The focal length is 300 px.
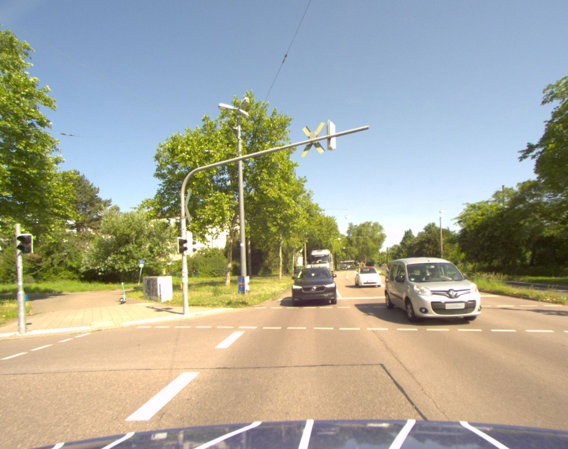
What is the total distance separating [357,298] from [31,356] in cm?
1291

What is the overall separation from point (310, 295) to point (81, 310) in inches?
481

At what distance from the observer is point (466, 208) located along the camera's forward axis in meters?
36.7

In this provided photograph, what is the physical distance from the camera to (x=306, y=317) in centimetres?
1002

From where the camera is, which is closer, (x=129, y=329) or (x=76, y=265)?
(x=129, y=329)

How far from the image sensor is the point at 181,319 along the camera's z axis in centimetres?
1101

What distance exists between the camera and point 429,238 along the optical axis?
66.7m

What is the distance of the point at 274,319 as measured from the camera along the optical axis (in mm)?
9986

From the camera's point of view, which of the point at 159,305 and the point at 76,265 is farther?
the point at 76,265

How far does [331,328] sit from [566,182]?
18830mm

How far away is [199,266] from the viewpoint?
46826 mm

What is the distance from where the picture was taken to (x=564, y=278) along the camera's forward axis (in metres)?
18.7

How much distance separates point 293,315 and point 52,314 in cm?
1213

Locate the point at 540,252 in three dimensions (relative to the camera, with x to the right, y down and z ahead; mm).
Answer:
(25867, 2738, 27860)

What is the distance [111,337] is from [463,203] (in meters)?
36.6

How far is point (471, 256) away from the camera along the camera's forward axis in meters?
35.5

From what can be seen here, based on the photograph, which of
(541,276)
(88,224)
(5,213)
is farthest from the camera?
(88,224)

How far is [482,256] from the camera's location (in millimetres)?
30367

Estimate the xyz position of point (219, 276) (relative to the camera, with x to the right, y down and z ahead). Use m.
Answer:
(-10.43, 8.71, 50.06)

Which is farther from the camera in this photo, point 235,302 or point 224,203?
point 224,203

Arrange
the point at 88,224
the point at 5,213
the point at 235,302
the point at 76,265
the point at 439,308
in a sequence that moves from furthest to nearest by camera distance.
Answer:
1. the point at 88,224
2. the point at 76,265
3. the point at 5,213
4. the point at 235,302
5. the point at 439,308

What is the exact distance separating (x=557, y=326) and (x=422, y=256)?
69241mm

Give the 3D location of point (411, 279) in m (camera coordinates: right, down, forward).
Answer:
(4.80, 2.04, 10.65)
